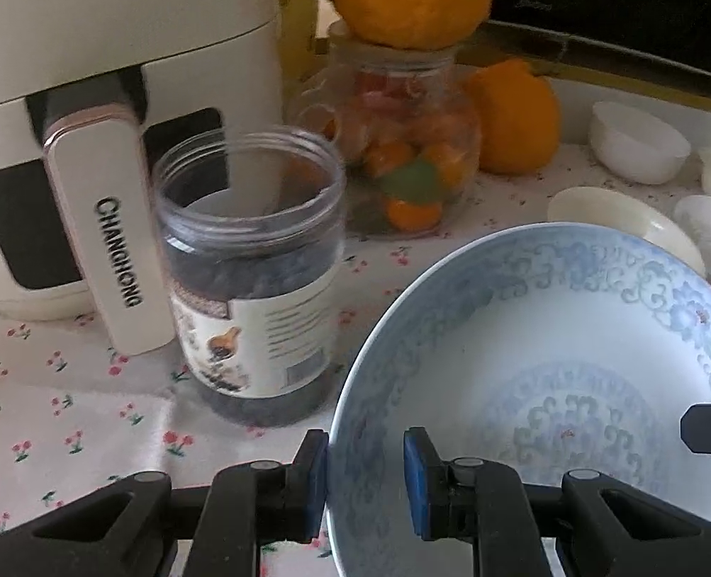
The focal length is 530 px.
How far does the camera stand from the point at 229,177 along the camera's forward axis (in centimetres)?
20.7

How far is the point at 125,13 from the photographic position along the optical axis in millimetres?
191

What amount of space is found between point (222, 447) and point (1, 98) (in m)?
0.193

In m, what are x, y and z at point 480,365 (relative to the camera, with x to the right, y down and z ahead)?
(0.044, 0.027, 0.182)

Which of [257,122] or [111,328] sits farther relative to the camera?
[257,122]

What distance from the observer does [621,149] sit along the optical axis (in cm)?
44.4

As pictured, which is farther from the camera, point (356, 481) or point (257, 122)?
point (257, 122)

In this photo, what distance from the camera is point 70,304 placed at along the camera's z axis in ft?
0.907

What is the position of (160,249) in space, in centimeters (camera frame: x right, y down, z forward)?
(-7.4, -1.5, 19.1)

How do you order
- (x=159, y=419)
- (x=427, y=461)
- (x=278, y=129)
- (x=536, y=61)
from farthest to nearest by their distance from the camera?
(x=536, y=61)
(x=159, y=419)
(x=278, y=129)
(x=427, y=461)

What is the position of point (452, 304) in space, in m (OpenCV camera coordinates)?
(0.033, 0.005, 0.179)

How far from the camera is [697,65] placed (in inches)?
17.02

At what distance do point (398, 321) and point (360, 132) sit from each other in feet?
0.571

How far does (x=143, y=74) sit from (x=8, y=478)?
20.5 cm

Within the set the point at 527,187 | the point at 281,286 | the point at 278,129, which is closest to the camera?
the point at 281,286

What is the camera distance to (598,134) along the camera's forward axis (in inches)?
18.30

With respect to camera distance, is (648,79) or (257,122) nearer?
(257,122)

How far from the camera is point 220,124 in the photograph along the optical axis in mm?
259

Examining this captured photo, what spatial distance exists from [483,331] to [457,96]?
0.744 ft

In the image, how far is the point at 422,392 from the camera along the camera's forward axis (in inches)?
6.83

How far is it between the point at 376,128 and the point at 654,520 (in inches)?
11.08

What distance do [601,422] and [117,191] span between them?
201 millimetres

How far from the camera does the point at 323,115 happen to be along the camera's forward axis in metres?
0.308
